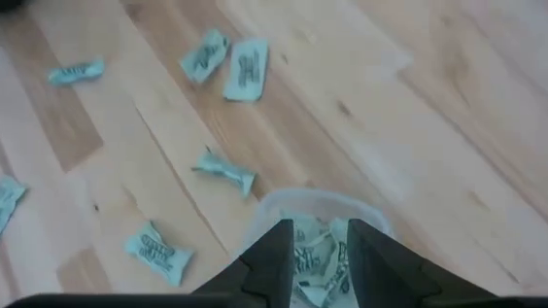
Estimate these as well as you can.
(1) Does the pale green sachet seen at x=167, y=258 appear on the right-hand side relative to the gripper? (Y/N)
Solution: N.
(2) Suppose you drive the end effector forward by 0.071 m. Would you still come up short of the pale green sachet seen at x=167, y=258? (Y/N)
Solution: Y.
